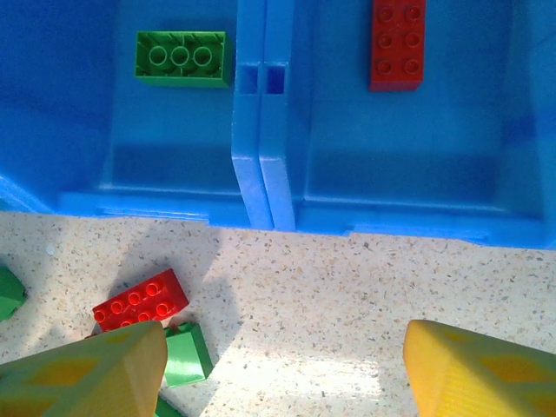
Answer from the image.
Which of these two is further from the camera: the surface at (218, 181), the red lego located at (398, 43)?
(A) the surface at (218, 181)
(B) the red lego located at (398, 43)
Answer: A
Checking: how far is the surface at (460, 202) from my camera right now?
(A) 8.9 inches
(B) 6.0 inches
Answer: A
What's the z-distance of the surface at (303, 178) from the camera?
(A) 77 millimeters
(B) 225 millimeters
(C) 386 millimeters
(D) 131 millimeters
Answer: B
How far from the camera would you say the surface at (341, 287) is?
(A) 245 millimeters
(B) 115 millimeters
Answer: A
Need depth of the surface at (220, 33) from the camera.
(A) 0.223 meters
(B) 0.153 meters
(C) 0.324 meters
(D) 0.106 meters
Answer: A
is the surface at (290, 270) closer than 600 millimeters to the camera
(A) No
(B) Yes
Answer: B
